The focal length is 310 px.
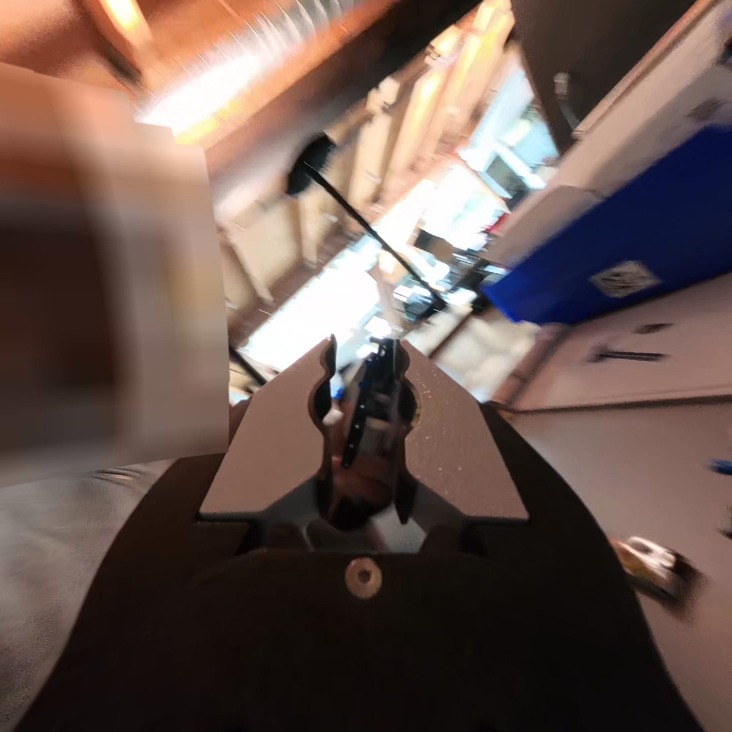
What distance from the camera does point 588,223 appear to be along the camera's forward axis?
0.255 metres

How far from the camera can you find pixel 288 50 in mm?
2029

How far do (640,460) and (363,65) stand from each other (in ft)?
11.735

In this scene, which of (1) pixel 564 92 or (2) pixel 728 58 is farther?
(1) pixel 564 92

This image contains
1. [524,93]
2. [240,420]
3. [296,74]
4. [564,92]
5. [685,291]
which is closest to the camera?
[240,420]

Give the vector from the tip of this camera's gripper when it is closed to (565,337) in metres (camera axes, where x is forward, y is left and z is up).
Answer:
(0.188, -0.221, 0.017)

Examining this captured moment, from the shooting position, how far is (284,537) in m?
0.058

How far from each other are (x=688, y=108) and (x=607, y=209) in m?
0.069

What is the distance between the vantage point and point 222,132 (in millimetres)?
2263

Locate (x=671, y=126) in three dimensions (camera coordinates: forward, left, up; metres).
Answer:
(0.183, -0.182, 0.143)

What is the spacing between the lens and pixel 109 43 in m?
1.910

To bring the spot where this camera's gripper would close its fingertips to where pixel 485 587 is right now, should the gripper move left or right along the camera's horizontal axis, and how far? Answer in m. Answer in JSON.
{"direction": "right", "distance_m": 0.019}

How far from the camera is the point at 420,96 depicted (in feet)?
16.195

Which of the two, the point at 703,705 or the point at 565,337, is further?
the point at 565,337

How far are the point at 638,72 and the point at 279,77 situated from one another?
286.1 centimetres

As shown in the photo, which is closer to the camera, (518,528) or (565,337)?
(518,528)

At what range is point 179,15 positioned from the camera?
2057 millimetres

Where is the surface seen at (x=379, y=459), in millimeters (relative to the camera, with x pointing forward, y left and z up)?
(261, -12, -79)

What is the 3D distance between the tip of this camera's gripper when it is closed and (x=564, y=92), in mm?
479

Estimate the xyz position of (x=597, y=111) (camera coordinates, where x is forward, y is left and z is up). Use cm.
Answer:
(35.4, -26.7, 29.3)

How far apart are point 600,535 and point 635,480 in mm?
143

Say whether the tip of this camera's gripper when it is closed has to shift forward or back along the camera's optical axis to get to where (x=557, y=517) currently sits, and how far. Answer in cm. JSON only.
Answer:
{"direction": "back", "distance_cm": 9.0}

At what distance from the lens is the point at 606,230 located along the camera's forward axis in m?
0.250

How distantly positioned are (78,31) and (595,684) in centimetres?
318.0

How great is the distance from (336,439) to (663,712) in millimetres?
247

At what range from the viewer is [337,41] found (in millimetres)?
2431

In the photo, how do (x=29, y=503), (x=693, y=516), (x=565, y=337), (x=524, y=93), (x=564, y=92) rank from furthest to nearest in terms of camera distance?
(x=524, y=93)
(x=564, y=92)
(x=565, y=337)
(x=29, y=503)
(x=693, y=516)
